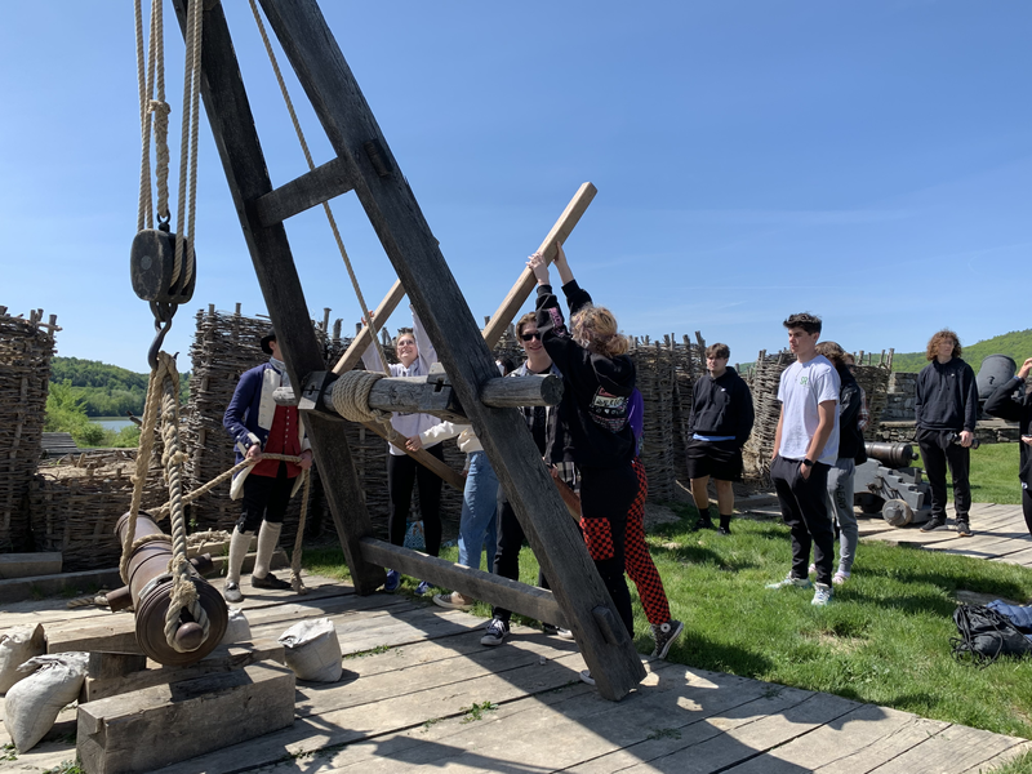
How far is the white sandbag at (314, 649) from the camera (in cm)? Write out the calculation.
Edge pixels: (310, 619), (310, 681)
True size ≈ 26.3 cm
Size in the image = 681 − 619 = 62 px
Focal length ≈ 710 px
Distance from the camera = focal length × true size ÷ size in the image = 710 × 26.3 ÷ 62 = 301.2 cm
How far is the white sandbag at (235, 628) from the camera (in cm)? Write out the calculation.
Edge pixels: (236, 608), (236, 643)
True size ≈ 15.6 cm
Size in the image = 643 − 608 = 35 px
Distance from the camera = focal length × true size ÷ size in the image = 710 × 15.6 ÷ 35 = 316.5 cm
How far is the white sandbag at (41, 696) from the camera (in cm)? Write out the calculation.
Edge pixels: (88, 653), (11, 741)
True size ≈ 40.1 cm
Size in the image = √((88 − 11)² + (741 − 653)²) = 117 px
Distance from the camera = focal length × true size ÷ size in the image = 710 × 40.1 ÷ 117 = 243.3 cm
